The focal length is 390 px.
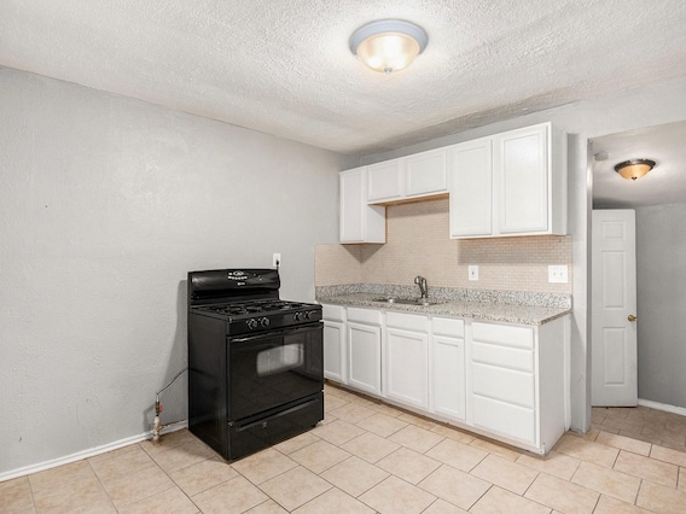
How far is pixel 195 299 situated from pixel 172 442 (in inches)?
37.9

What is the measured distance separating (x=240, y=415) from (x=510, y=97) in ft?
8.91

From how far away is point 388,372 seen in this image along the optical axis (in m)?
3.16

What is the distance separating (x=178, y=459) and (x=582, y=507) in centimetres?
227

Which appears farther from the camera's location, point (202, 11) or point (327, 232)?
point (327, 232)

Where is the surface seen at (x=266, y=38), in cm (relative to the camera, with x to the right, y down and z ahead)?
(-38, -108, 195)

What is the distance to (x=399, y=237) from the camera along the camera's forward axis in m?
3.93

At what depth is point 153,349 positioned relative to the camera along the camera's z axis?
282 centimetres

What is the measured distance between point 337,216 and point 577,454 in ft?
9.22

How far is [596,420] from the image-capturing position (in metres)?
3.72

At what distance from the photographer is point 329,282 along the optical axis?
398 cm

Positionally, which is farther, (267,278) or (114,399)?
(267,278)

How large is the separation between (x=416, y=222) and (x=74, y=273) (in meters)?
2.73

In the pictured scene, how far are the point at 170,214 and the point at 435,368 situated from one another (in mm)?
2231

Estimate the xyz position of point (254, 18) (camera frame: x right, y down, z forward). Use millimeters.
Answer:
(-402, -1086, 1807)

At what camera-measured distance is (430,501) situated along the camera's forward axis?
197 centimetres

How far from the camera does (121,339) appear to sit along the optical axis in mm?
2679

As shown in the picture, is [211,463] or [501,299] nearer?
[211,463]

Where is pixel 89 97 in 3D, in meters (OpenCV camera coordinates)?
(-1.61, -1.02, 2.58)

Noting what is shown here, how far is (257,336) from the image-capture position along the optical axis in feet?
8.25

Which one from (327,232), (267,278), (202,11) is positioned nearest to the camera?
(202,11)

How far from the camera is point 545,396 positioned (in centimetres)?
238

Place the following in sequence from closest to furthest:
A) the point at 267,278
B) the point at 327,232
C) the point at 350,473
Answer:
1. the point at 350,473
2. the point at 267,278
3. the point at 327,232
